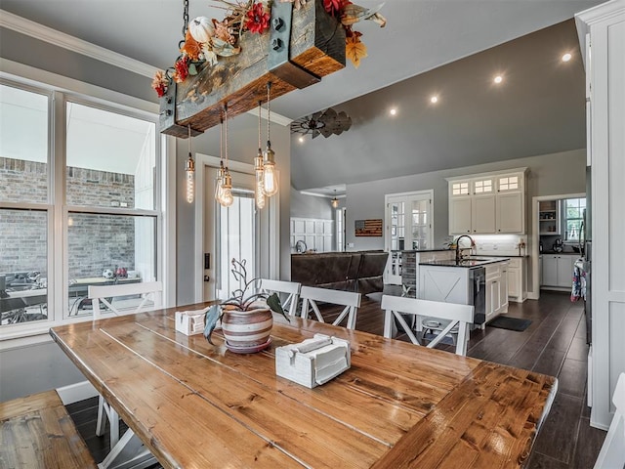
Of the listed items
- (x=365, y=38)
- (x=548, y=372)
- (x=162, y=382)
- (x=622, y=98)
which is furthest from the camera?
(x=548, y=372)

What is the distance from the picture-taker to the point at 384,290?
779 cm

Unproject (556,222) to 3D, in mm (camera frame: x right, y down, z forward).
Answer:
(5827, -292, 7828)

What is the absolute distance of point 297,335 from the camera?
1.71 metres

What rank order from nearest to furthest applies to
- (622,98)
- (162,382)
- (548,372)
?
(162,382)
(622,98)
(548,372)

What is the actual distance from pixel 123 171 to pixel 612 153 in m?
3.62

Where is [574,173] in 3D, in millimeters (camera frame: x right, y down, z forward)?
(5122, -1192, 6395)

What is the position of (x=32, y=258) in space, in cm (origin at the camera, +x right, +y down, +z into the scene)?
(-205, 18, 240)

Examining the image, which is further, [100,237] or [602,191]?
[100,237]

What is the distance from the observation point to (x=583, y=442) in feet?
6.56

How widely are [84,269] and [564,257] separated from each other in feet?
29.0

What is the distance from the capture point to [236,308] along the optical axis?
1.56 m

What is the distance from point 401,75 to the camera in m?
3.12

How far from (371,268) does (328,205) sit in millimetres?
6572

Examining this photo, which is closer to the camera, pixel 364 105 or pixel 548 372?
pixel 548 372

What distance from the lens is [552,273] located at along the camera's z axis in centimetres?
749

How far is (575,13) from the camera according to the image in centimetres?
219

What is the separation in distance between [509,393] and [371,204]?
28.5 ft

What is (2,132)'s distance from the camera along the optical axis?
2.31 m

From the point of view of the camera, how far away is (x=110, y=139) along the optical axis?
2.83 meters

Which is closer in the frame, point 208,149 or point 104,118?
point 104,118

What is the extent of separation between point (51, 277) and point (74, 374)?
0.78m

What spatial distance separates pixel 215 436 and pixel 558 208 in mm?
9259
